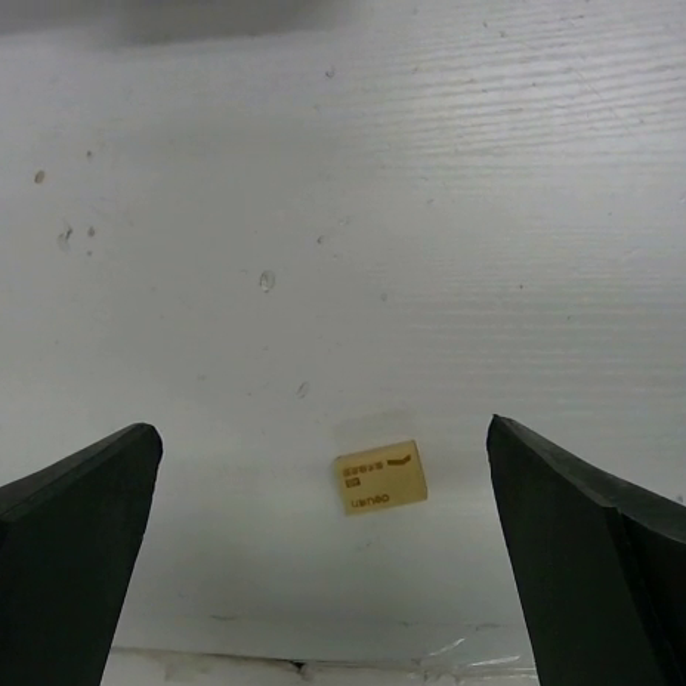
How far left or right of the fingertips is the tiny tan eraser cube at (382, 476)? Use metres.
right by 0.020
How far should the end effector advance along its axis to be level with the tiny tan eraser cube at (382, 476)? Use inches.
1.1
